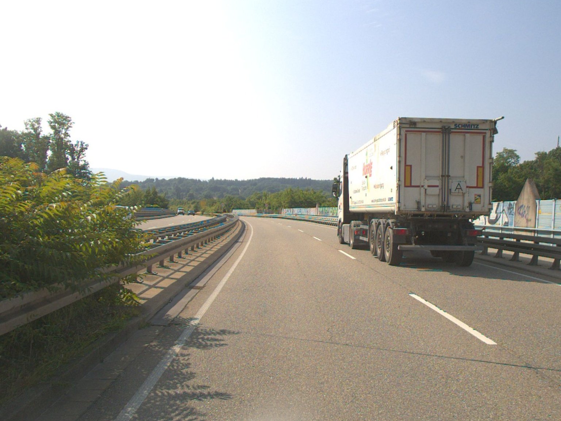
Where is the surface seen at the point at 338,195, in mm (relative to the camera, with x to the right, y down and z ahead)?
(2753, -689, 27809)

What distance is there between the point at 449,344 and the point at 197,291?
544cm

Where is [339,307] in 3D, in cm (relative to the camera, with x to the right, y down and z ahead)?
(93, 146, 929)

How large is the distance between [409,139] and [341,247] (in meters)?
10.5

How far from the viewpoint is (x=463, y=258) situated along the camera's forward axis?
16.9 metres

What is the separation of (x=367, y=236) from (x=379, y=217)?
3.75 ft

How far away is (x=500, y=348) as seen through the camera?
259 inches

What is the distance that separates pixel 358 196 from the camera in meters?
22.5

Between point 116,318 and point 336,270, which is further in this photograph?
point 336,270

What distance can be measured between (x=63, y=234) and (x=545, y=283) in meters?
10.5

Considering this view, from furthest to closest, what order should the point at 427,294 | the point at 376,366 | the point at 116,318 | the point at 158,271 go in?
1. the point at 158,271
2. the point at 427,294
3. the point at 116,318
4. the point at 376,366

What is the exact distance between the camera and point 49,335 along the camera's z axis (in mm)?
6079

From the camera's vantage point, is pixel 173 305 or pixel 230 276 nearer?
pixel 173 305

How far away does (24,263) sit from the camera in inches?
201

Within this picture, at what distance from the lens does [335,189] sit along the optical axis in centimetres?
2768

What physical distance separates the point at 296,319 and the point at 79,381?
3685 mm

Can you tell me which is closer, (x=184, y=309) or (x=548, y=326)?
(x=548, y=326)

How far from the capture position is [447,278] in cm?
1342

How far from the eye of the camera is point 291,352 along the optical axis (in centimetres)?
647

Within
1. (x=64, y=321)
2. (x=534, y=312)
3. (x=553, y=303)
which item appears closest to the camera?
(x=64, y=321)

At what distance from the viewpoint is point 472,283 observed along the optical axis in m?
12.6

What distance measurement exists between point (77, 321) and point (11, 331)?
194 centimetres

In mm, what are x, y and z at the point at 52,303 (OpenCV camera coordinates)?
(-2313, 894, 6047)
